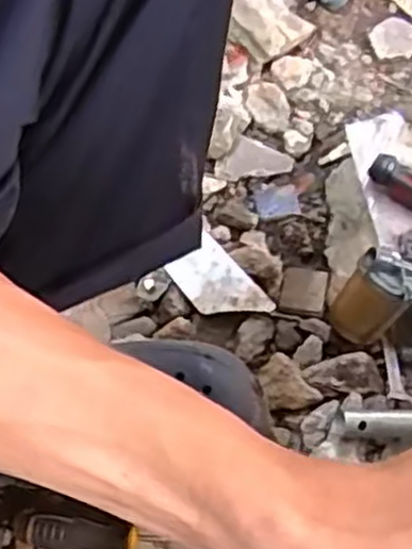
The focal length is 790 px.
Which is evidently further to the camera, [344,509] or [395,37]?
[395,37]

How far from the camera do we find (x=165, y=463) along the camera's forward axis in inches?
9.74

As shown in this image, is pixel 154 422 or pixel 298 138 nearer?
pixel 154 422

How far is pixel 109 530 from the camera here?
592 millimetres

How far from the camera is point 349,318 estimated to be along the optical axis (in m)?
0.66

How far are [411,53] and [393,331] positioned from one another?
1.052 feet

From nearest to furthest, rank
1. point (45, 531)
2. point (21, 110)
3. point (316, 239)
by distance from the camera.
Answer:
1. point (21, 110)
2. point (45, 531)
3. point (316, 239)

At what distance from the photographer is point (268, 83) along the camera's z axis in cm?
81.0

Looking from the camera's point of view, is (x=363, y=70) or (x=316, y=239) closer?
(x=316, y=239)

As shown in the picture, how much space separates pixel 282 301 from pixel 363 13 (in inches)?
13.42

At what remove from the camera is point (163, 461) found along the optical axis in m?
0.25

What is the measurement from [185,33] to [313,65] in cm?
46.2

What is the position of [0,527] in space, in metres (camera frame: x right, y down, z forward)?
(-0.164, 0.202, 0.615)

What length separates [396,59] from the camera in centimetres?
82.9

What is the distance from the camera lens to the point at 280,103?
80.5 centimetres

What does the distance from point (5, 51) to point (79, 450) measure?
6.43 inches

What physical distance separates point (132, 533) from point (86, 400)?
362 millimetres

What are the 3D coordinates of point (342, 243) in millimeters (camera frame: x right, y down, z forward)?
(124, -28, 731)

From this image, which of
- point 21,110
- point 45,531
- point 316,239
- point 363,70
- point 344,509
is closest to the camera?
point 344,509

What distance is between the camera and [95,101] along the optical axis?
1.262 feet

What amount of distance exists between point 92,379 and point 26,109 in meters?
0.14

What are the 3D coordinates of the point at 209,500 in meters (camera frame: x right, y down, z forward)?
(0.001, 0.069, 0.238)

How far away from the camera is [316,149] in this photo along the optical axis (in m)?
0.79
